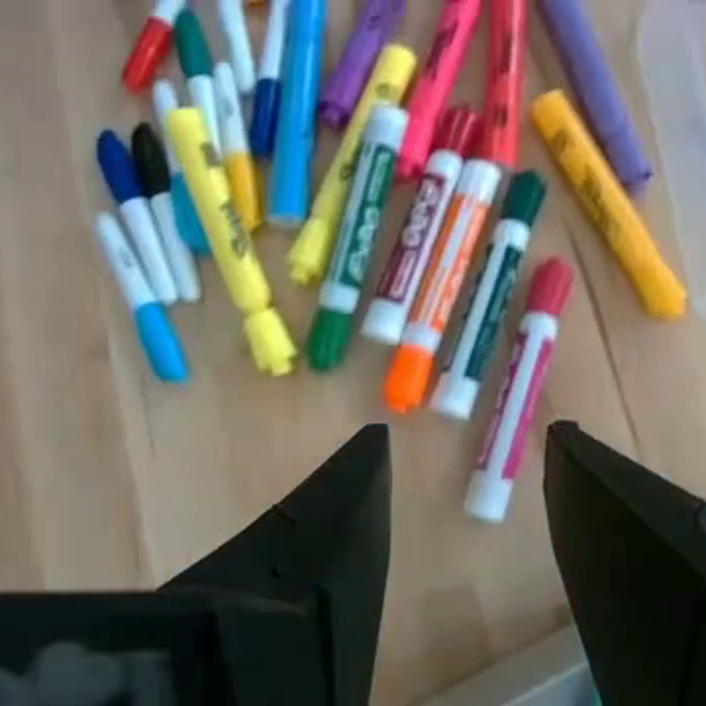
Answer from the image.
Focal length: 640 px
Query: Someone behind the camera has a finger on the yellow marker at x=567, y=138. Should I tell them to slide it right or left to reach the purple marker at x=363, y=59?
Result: left
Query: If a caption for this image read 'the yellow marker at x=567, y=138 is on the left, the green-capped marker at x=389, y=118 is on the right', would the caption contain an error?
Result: yes
